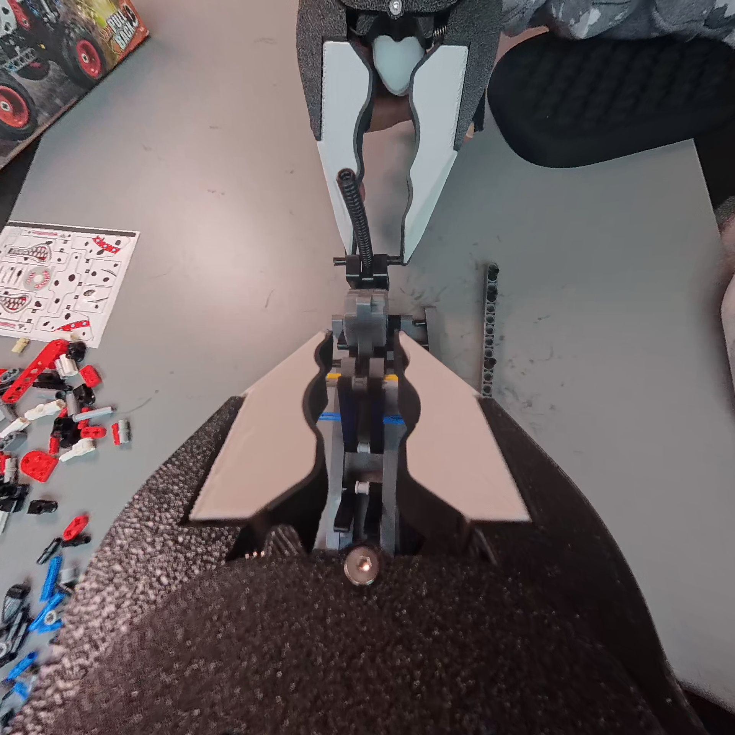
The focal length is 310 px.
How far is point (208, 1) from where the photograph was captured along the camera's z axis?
1.109ft

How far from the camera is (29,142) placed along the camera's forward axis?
0.301m

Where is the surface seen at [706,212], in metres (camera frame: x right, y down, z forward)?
(0.241, -0.110, 0.219)

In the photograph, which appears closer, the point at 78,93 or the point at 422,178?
the point at 422,178

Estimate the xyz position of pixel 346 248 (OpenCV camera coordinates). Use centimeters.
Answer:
(-1.3, -7.6, 19.8)

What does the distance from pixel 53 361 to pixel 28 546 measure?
128 mm

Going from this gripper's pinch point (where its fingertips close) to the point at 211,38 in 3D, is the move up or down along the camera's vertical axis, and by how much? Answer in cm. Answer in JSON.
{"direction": "up", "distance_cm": 32.9}

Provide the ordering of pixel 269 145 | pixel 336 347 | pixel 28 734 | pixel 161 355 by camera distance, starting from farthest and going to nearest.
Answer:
pixel 269 145 → pixel 161 355 → pixel 336 347 → pixel 28 734

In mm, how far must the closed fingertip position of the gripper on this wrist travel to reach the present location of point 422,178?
96

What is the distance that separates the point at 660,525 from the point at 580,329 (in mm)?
121

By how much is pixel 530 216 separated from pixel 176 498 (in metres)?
0.274

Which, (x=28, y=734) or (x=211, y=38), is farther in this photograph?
(x=211, y=38)

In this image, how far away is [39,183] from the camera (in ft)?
0.955

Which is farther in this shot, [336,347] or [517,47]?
[517,47]

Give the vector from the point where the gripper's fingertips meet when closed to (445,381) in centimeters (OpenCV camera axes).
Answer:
(2.6, 1.9, -5.0)

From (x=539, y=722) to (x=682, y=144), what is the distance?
365mm

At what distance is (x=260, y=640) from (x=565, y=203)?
0.300 m

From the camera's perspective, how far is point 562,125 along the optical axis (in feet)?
0.751

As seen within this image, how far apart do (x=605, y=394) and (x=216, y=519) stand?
0.226 metres

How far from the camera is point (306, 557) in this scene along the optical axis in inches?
2.07

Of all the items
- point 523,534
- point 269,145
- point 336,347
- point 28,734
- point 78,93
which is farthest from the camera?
point 78,93

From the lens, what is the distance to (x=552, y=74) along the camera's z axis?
241 mm

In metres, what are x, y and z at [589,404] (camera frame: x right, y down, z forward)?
(0.140, 0.023, 0.195)

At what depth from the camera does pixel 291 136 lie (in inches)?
10.94

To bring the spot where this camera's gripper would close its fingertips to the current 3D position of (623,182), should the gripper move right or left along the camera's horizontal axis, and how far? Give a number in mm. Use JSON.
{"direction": "right", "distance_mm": 193}

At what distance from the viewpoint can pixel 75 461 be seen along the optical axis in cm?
21.8

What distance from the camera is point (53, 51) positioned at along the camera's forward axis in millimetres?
282
